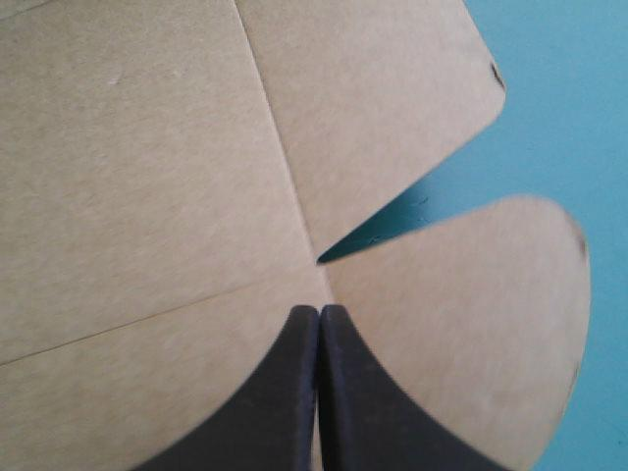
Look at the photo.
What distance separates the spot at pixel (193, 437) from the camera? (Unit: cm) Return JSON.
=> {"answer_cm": 6.6}
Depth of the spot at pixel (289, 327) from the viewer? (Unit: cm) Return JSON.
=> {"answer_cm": 10.4}
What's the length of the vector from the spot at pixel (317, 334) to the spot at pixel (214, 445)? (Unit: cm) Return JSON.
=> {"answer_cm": 4.0}
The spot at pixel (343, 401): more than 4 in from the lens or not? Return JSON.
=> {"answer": false}
